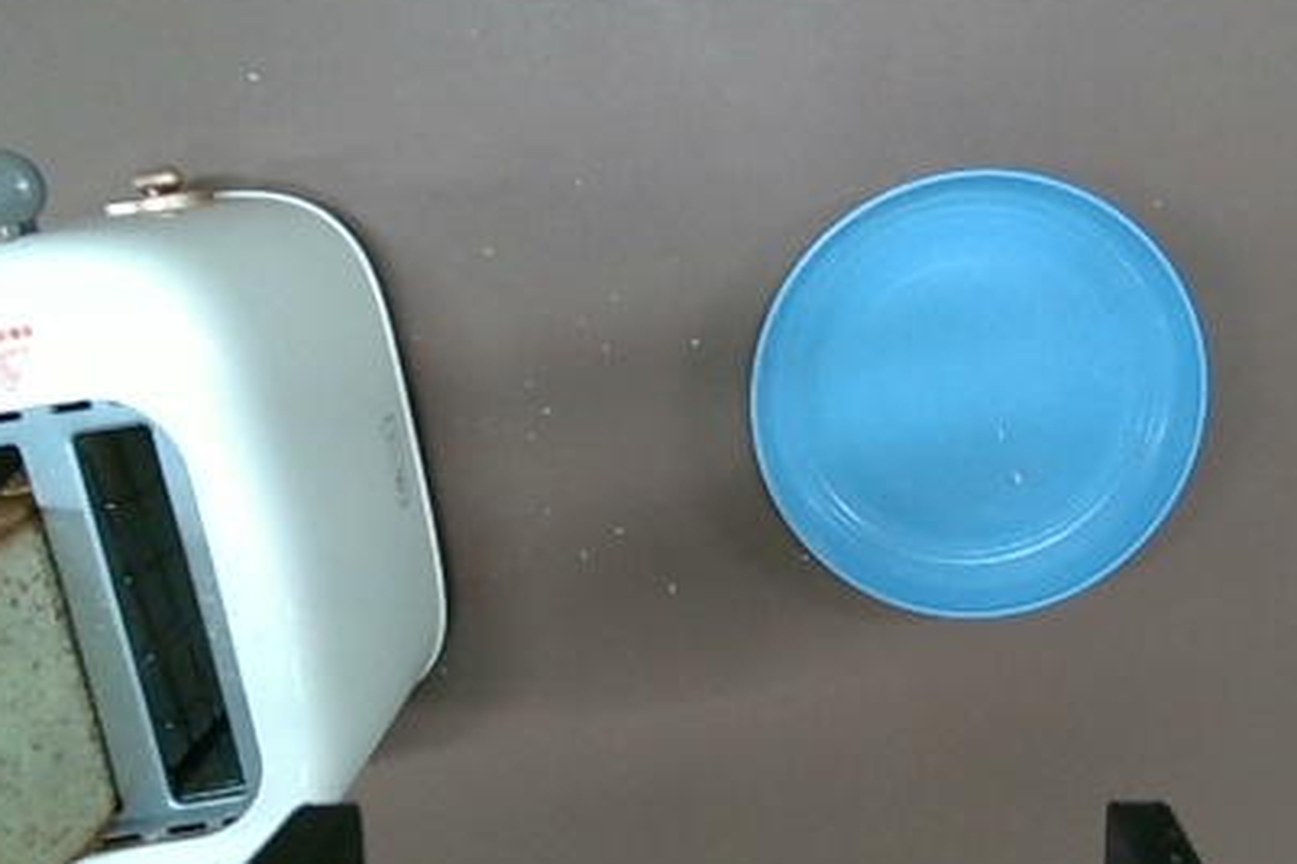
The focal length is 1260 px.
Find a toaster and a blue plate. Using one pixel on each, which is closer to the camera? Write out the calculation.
Toaster: pixel (179, 357), depth ≈ 38.4 cm
Blue plate: pixel (978, 373), depth ≈ 55.5 cm
Comparison: 38.4 < 55.5
Closer: toaster
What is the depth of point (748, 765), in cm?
59.1
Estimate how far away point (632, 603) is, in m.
0.574
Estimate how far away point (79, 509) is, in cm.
39.4
